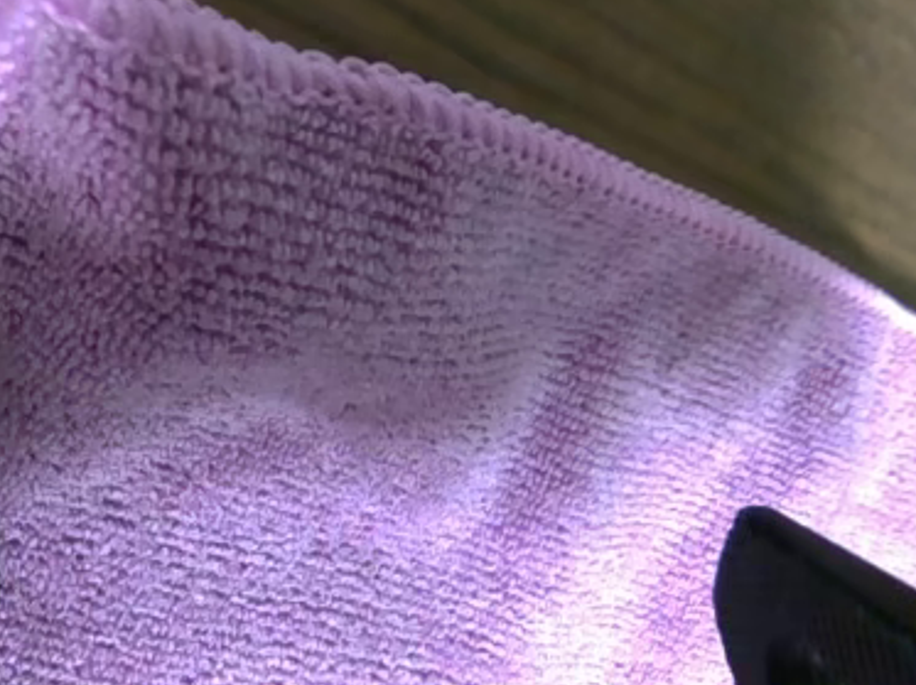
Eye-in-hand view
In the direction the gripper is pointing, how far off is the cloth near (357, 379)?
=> 0.017 m
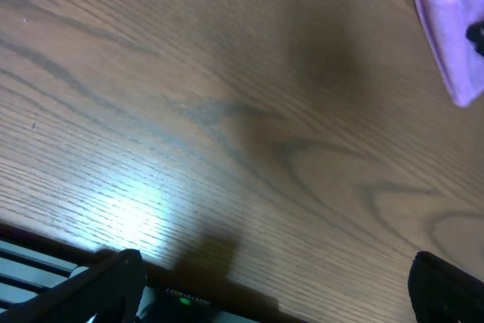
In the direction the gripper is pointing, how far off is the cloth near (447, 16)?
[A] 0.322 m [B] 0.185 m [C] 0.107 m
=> [A]
